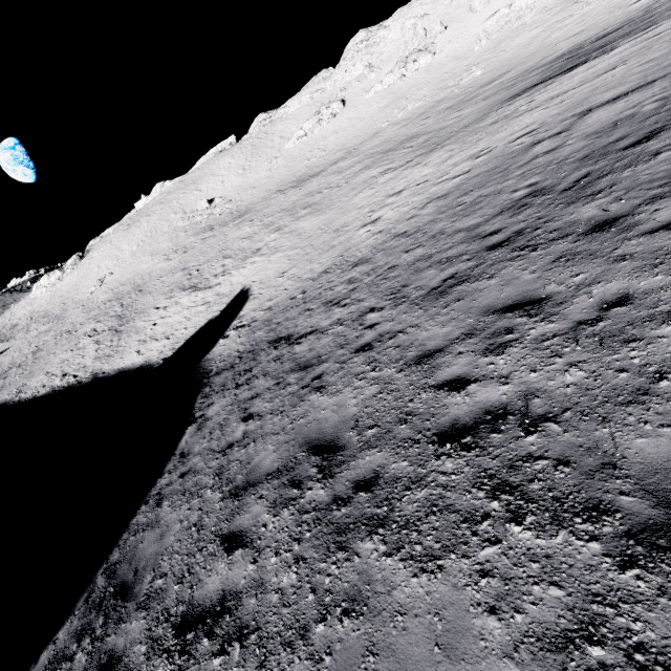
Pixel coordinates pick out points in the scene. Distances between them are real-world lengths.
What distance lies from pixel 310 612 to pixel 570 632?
7.68 ft

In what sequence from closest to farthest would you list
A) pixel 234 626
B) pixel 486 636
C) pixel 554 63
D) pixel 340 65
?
1. pixel 486 636
2. pixel 234 626
3. pixel 554 63
4. pixel 340 65

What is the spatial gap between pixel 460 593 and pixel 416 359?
3978mm

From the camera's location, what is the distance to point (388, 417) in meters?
5.48

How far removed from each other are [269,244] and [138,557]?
28427 millimetres

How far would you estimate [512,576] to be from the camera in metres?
2.72

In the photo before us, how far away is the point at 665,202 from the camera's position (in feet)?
18.9

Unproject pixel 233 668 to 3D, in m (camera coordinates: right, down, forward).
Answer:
(-1.05, 3.40, 3.43)

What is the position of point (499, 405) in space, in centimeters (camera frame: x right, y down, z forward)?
(212, 90, 434)

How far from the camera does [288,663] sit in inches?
124

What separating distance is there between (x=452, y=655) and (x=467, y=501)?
4.19 feet

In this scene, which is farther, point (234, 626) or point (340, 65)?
point (340, 65)

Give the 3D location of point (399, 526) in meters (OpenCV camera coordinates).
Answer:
(0.71, 2.10, 3.69)

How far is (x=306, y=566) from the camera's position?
13.0ft

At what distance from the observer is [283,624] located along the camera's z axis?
351 cm

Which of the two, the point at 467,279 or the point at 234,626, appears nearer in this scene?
the point at 234,626

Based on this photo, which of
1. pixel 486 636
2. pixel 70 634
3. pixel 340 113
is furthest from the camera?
pixel 340 113

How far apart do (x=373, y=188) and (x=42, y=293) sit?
246 ft

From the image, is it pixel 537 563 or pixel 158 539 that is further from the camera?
pixel 158 539

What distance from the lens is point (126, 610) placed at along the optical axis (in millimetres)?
5230

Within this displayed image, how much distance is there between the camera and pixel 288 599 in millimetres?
3723

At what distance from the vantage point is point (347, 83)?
63062mm

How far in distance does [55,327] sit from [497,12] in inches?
3001
